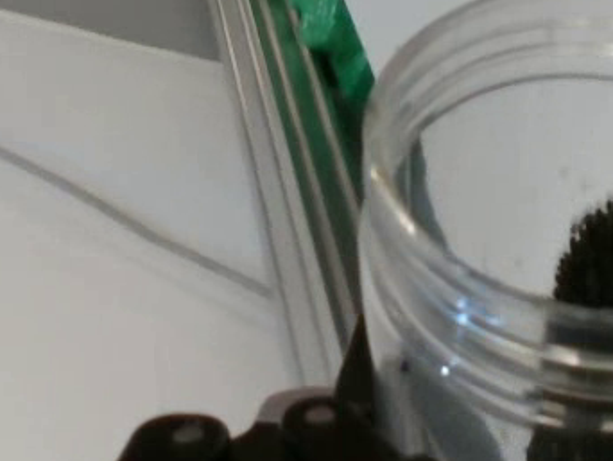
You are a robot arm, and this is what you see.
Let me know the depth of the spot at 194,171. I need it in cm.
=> 83cm
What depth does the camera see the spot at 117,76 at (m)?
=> 0.87m
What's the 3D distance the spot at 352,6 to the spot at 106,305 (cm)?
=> 25cm
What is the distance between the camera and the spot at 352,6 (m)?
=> 0.70m
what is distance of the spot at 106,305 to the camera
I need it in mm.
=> 713mm
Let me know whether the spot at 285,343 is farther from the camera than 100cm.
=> No
